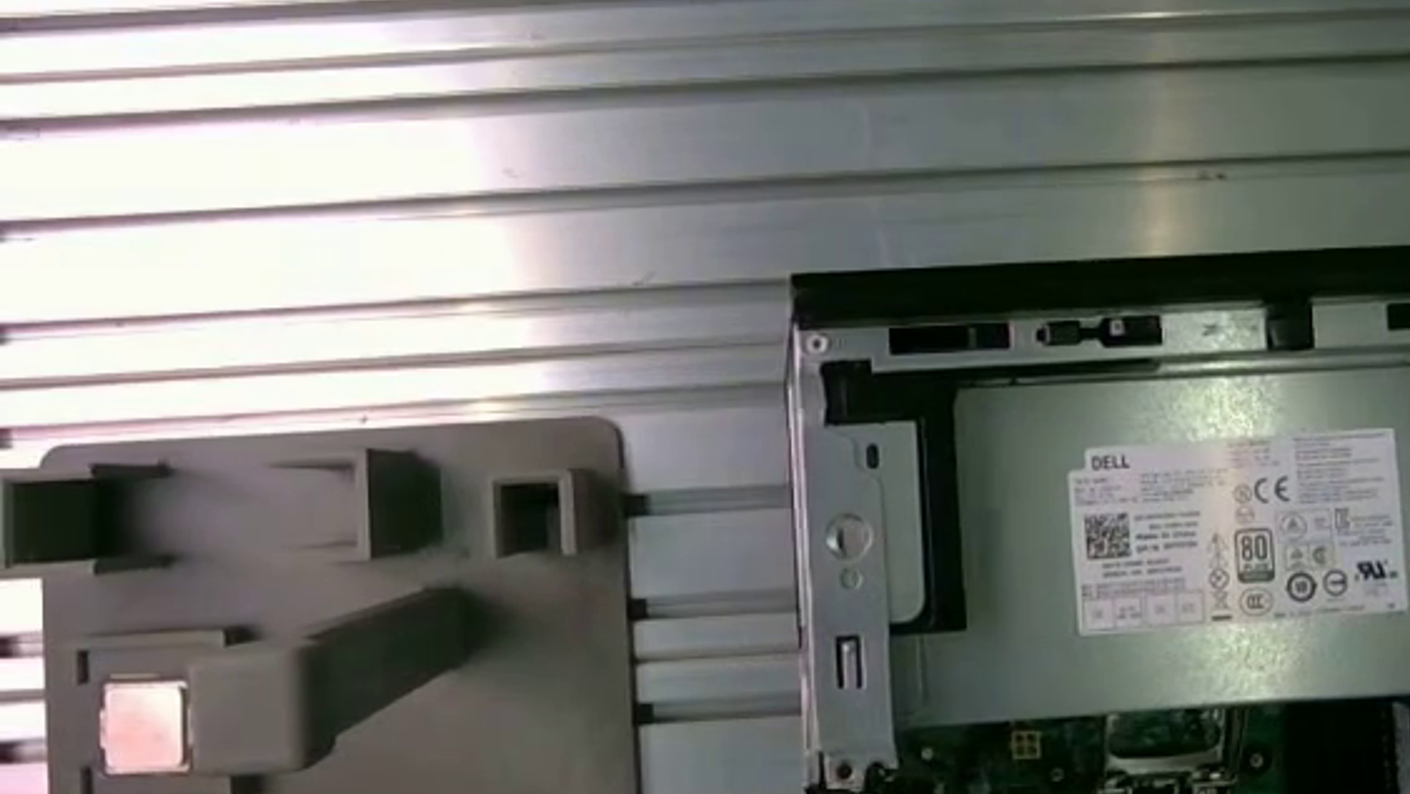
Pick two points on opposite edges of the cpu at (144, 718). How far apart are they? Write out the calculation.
Real span ≈ 3.3 cm
Endpoints: (144, 680), (144, 772)
Span in pixels = 772 - 680 = 92 px
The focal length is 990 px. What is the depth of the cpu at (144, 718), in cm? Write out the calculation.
Distance = focal length × real span / span in pixels = 990 × 3.3 / 92 = 35.5 cm
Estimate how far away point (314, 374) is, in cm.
38.1
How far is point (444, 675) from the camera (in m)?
0.372
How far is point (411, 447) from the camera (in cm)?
37.6
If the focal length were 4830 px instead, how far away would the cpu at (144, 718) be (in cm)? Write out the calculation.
Distance = focal length × real span / span in pixels = 4830 × 3.3 / 92 = 173.2 cm
